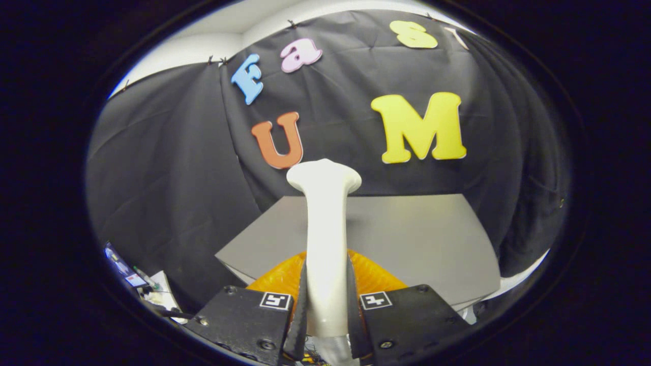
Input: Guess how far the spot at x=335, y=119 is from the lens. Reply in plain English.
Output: From the lens, the spot at x=335, y=119 is about 62.8 cm away.
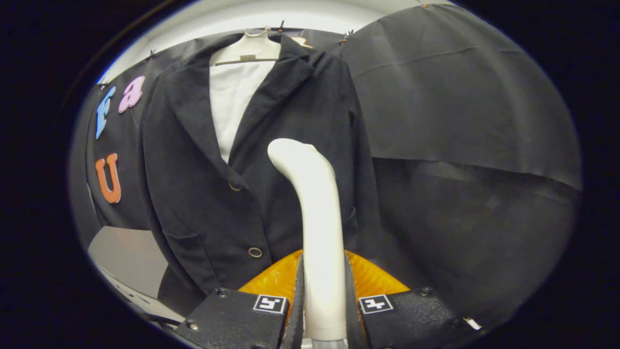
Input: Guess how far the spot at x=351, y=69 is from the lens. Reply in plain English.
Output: From the lens, the spot at x=351, y=69 is about 62.5 cm away.
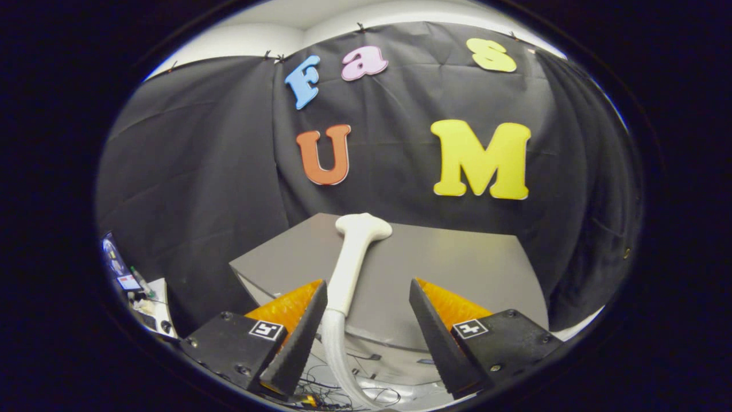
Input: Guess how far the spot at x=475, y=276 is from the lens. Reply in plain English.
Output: From the lens, the spot at x=475, y=276 is about 22.4 cm away.
